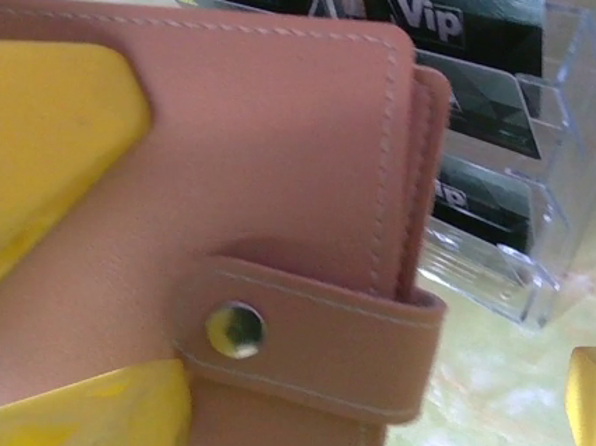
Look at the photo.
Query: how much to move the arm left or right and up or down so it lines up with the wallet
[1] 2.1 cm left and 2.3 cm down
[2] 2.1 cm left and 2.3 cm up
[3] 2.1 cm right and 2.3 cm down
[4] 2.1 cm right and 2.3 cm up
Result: 2
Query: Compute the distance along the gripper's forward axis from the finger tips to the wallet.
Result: 0.5 cm
